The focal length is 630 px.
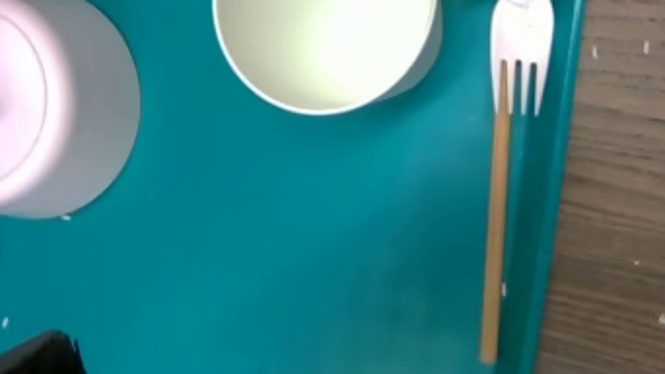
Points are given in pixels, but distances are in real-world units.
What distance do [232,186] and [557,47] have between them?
161 millimetres

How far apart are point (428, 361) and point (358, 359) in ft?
0.106

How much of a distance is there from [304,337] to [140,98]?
0.469ft

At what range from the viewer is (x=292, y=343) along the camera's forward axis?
0.303 meters

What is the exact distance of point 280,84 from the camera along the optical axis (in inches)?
8.86

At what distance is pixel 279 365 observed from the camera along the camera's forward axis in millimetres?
306

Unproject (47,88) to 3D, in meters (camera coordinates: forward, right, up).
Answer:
(0.276, -0.122, 0.042)

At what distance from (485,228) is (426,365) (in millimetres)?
66

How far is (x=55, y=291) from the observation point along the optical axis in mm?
345

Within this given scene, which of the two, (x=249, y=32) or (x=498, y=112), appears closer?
(x=249, y=32)

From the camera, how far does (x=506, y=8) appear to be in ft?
0.814

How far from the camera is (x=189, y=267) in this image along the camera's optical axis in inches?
12.53

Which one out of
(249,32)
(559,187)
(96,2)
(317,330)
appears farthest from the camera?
(96,2)

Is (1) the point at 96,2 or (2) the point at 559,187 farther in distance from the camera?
(1) the point at 96,2

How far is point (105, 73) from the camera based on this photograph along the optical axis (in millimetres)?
301

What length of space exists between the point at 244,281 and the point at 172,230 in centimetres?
4.5

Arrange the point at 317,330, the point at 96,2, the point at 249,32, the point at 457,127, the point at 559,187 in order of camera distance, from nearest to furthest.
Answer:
1. the point at 249,32
2. the point at 559,187
3. the point at 457,127
4. the point at 317,330
5. the point at 96,2

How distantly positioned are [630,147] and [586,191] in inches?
1.02

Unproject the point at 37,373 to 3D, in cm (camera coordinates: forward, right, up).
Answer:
(8.9, -3.9, -2.5)

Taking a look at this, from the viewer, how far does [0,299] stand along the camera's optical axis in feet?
1.169

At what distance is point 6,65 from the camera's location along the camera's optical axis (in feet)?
0.906

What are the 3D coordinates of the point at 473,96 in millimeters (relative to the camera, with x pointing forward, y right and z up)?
(268, 61, 39)

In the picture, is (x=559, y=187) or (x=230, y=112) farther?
(x=230, y=112)
